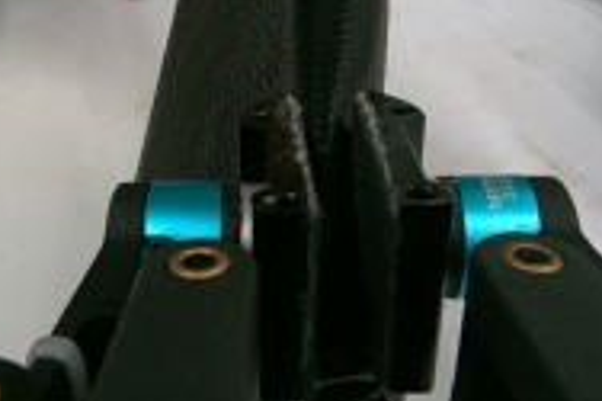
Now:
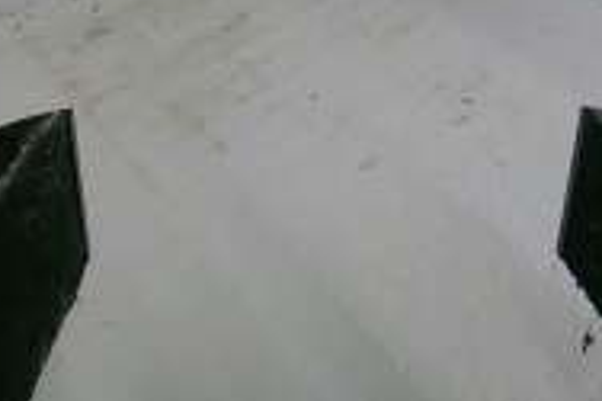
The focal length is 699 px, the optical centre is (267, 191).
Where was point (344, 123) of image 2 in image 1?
hidden
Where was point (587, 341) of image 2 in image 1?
out of view
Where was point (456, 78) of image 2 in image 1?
out of view
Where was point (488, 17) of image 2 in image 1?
out of view
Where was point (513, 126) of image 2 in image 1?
out of view
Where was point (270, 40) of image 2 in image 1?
hidden
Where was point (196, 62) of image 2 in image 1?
hidden
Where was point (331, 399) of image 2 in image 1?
out of view
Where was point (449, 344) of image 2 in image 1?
out of view
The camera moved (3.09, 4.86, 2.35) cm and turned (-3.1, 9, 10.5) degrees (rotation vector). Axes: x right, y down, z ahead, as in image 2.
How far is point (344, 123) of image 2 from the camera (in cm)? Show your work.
Match in image 1: hidden, so can't triangulate
Depth ≈ 20.3 cm
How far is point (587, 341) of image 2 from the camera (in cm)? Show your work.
Match in image 1: out of view, so can't triangulate
Depth ≈ 15.3 cm
